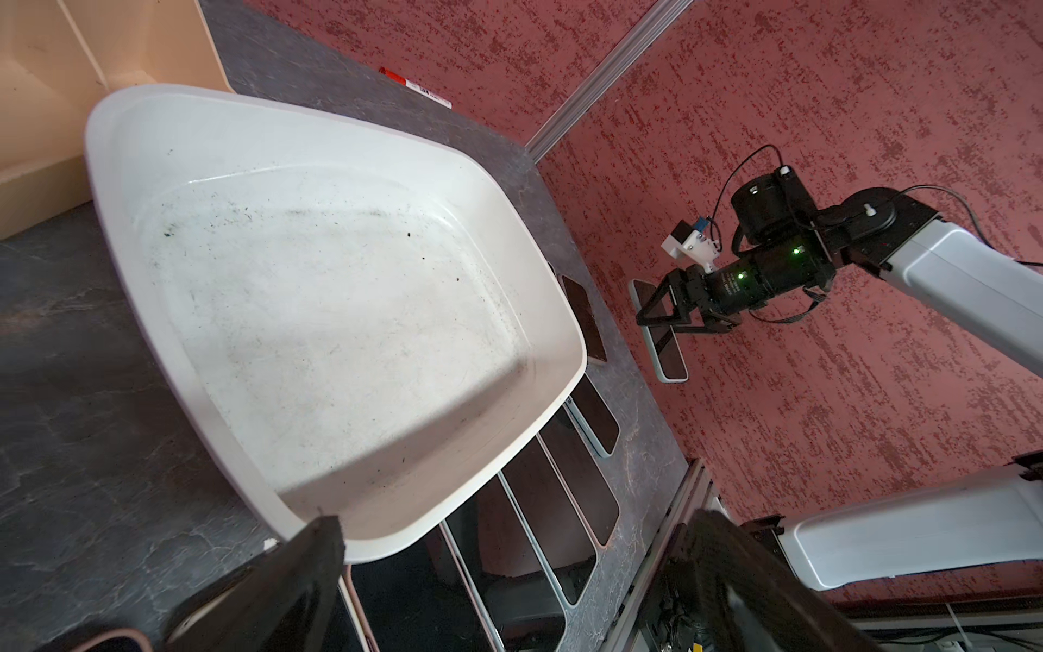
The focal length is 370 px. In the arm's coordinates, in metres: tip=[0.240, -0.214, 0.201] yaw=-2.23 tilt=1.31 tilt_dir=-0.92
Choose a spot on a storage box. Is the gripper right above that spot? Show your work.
Storage box: pixel (186, 362)
Spot straight below the gripper: (273, 606)
Offset right in the image ≈ -0.086 m
Offset up in the image ≈ 0.066 m
Image right, in the arm's axes = (cos(yaw), sin(yaw)) = (cos(-2.23), sin(-2.23)) = (-0.612, -0.790)
Image up, in the arm's axes = (-sin(yaw), cos(yaw)) = (0.790, -0.612)
Move = offset right × image right + offset up × image up = -0.086 × (-0.612, -0.790) + 0.066 × (0.790, -0.612) = (0.105, 0.028) m
Target = tip + move = (0.240, -0.214) + (0.105, 0.028) = (0.345, -0.186) m
Length of the move = √(0.105² + 0.028²) = 0.109 m
Lined up (within 0.02 m)? 0.109 ≥ 0.02, so no
